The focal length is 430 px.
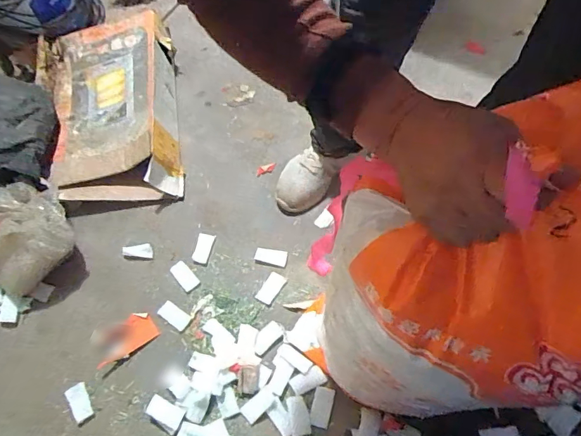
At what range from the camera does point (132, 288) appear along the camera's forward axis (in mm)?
915

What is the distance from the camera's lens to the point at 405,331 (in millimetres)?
393

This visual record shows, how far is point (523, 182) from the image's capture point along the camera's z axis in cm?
29.7

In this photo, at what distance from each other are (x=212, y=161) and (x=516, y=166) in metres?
0.890

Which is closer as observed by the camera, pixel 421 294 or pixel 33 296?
pixel 421 294

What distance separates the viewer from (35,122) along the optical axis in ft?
3.410

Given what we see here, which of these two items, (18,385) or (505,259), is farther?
(18,385)

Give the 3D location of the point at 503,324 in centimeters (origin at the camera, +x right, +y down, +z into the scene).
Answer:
(17.7, 8.9, 37.2)

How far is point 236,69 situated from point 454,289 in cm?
103.3

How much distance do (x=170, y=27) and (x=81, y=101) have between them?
33.8 cm

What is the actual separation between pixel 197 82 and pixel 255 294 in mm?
653

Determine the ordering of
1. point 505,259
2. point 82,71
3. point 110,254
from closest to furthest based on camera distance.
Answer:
point 505,259 < point 110,254 < point 82,71

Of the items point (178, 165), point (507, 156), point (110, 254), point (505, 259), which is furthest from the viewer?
point (178, 165)

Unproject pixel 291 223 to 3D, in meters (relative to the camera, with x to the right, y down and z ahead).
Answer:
(0.000, 0.013, 1.024)

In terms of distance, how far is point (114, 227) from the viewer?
984mm

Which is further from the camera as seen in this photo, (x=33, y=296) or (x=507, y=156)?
(x=33, y=296)

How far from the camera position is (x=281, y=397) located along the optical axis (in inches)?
32.08

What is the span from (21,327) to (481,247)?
89.8cm

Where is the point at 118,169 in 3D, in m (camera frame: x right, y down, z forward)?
(-0.420, -0.118, 1.032)

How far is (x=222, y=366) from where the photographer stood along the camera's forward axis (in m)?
0.828

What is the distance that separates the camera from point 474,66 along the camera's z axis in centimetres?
128.5

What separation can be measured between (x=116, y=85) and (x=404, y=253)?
3.319 ft

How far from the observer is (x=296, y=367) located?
84.7cm
